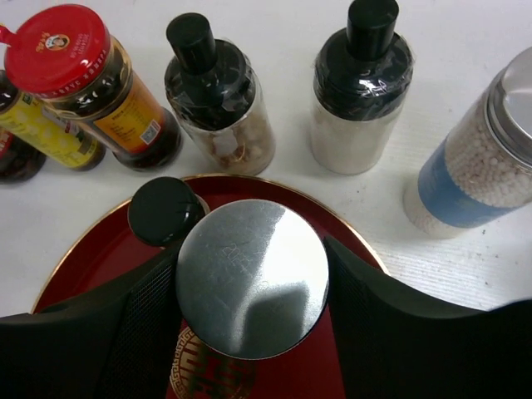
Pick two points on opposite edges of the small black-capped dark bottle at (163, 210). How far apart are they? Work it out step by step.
Real span ≈ 3.9 cm
Endpoints: (137, 237), (188, 186)
Span in pixels = √((188 - 137)² + (237 - 186)²) = 72 px
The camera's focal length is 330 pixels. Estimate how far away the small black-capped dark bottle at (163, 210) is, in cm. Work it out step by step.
Distance from the camera = focal length · real span / span in pixels = 330 · 3.9 / 72 = 17.9 cm
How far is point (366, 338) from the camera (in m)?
0.085
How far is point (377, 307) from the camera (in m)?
0.076
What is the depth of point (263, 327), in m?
0.104
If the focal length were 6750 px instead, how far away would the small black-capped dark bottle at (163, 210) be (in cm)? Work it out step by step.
Distance from the camera = focal length · real span / span in pixels = 6750 · 3.9 / 72 = 365.6 cm
